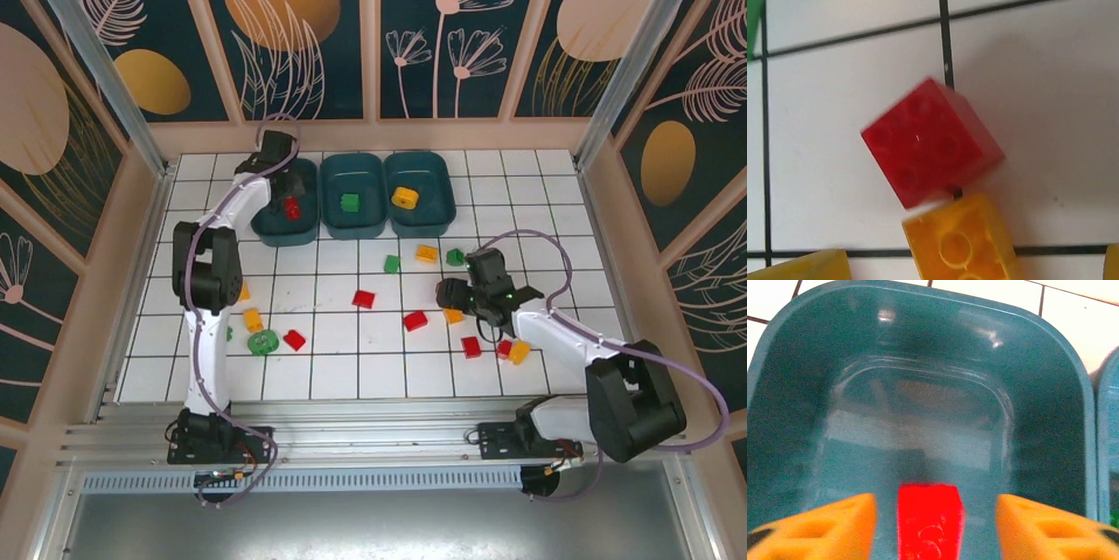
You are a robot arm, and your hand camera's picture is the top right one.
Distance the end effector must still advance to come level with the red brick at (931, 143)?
Still 3.6 cm.
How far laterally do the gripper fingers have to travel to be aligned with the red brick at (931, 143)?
Close to 1.4 cm left.
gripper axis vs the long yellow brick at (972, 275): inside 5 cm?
yes
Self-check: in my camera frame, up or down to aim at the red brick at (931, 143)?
Up, in the image.
